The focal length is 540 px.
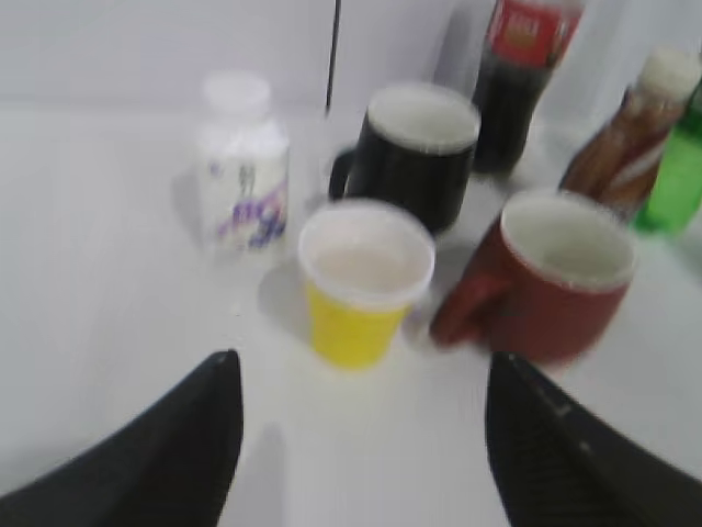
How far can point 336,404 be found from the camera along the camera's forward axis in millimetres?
307

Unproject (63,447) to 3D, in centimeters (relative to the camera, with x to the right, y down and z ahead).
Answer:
(-14.4, 10.1, 27.3)

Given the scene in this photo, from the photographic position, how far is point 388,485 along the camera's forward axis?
0.916 feet

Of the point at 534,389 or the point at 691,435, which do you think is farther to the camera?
the point at 691,435

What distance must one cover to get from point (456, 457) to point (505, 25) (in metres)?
0.294

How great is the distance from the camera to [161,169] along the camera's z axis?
437 millimetres

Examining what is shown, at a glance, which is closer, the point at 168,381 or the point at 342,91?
the point at 168,381

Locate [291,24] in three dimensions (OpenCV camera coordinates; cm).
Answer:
(-5.1, -18.9, 46.5)

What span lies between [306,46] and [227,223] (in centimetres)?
21.6

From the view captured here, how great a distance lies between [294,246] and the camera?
39.2cm

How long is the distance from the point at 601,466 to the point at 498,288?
0.231 m

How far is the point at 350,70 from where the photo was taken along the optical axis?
505mm

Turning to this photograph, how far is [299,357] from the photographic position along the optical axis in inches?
12.85

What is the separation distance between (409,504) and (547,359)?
0.384ft

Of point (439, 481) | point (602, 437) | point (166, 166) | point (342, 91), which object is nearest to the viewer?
point (602, 437)

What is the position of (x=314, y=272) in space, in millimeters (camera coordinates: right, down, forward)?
(-19, 14, 271)

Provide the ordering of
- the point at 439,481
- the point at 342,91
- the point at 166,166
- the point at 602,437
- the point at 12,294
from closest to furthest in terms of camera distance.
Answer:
the point at 602,437 → the point at 439,481 → the point at 12,294 → the point at 166,166 → the point at 342,91

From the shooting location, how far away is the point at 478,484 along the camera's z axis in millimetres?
285

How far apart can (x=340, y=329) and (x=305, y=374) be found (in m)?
0.049

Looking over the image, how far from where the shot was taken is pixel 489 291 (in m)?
0.296

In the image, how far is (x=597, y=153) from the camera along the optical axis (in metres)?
0.366

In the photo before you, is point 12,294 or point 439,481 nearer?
point 439,481

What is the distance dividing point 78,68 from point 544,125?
44.9cm
